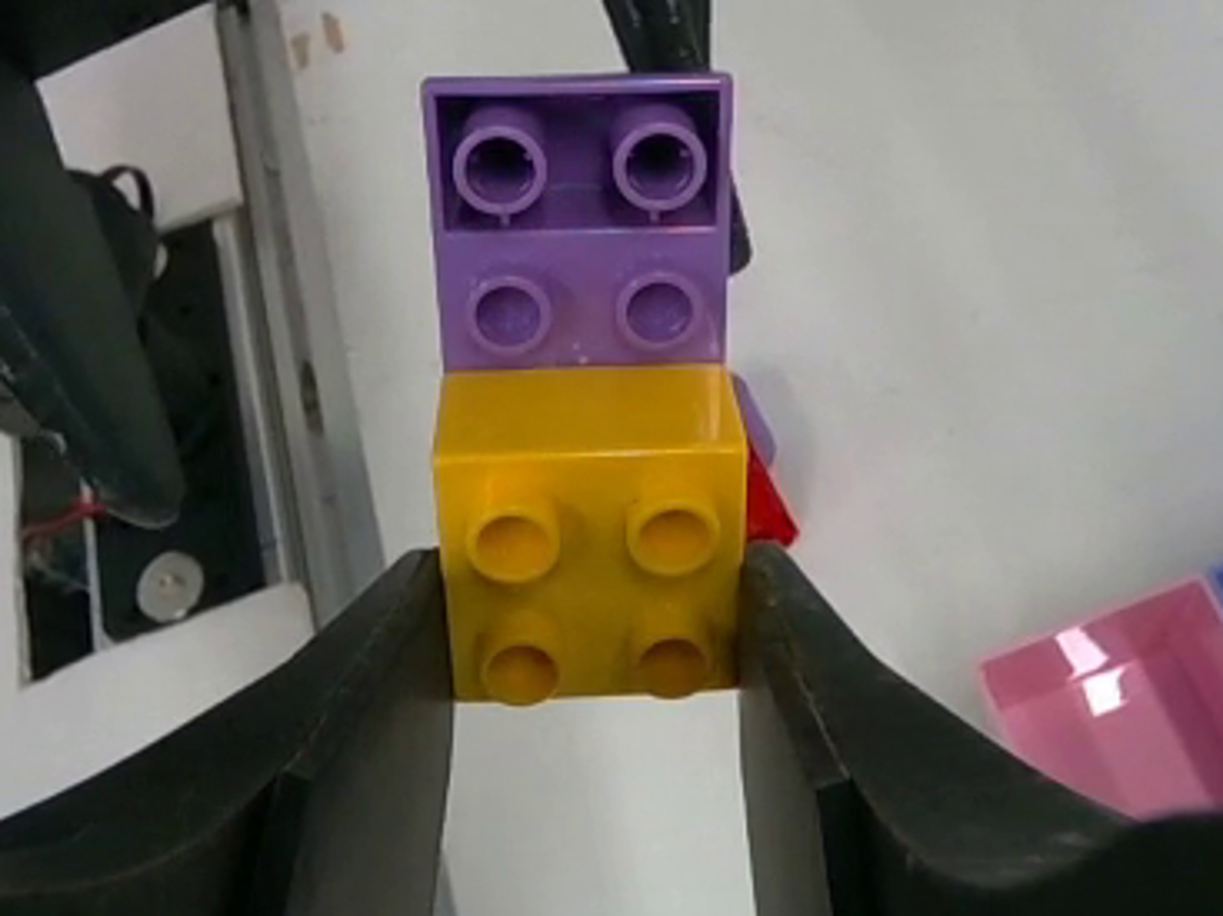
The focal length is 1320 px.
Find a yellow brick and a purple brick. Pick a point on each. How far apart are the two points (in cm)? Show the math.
Yellow brick: pixel (591, 564), depth ≈ 13.5 cm
Purple brick: pixel (581, 211), depth ≈ 14.1 cm
Difference across the image ≈ 3.7 cm
Depth difference = 14.1 − 13.5 = 0.6 cm
Straight-line distance = √(difference across the image² + depth difference²) = √(3.7² + 0.6²) = 3.7 cm
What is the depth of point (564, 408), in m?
0.14
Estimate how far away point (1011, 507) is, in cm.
48.1
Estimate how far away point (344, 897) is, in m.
0.09
